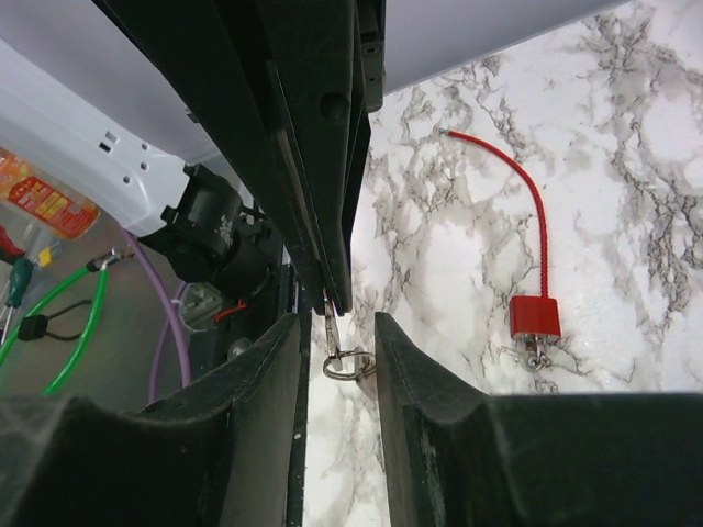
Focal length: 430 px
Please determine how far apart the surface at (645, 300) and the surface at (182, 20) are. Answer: 34.2 cm
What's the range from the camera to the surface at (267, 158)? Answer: 12.3 cm
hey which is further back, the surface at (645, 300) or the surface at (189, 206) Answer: the surface at (189, 206)
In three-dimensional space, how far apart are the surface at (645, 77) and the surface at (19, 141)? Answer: 52.8 cm
